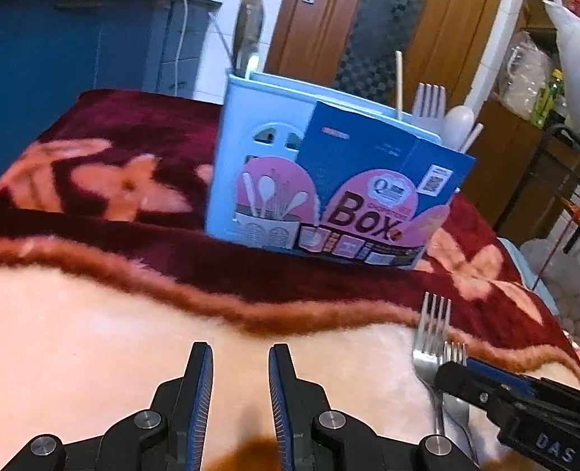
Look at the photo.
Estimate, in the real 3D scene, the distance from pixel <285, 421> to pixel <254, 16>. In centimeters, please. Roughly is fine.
23 cm
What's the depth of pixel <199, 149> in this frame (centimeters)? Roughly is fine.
34 cm
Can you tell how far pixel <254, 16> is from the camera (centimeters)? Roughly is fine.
20 cm
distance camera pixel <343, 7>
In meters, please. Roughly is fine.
1.19 m
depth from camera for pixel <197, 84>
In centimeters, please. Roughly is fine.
146 cm
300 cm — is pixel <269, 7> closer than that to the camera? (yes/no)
Yes
